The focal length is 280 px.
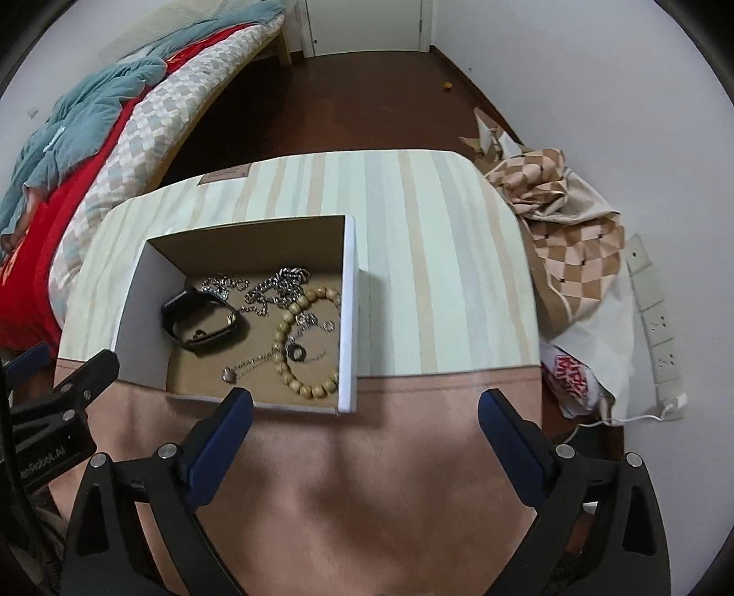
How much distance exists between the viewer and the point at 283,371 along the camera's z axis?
0.20 metres

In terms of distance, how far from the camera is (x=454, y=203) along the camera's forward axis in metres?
0.26

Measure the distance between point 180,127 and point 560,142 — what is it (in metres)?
1.08

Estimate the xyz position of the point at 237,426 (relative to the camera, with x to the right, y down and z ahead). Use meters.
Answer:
(-0.047, 0.042, 0.091)

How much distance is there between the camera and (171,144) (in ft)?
1.42

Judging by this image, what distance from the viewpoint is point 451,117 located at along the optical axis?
102.9 centimetres

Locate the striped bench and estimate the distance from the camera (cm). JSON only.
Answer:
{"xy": [436, 257], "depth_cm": 23.8}

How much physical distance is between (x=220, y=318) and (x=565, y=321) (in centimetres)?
58.4

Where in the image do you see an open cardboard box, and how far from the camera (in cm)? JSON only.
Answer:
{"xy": [350, 294], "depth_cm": 15.2}

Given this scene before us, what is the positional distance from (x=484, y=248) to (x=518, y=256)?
39 mm

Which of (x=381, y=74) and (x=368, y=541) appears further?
(x=381, y=74)

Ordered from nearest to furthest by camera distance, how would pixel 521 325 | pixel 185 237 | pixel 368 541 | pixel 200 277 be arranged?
1. pixel 368 541
2. pixel 185 237
3. pixel 521 325
4. pixel 200 277

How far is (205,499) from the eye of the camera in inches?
2.43

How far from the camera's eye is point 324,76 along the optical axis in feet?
4.10

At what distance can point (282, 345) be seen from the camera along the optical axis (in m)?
0.21

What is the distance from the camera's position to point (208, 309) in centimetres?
22.8

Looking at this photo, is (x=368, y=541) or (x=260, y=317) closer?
(x=368, y=541)

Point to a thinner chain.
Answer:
(248, 365)

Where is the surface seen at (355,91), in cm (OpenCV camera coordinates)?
(-5.3, -115.0, 114.2)

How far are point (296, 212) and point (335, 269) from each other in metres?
0.09
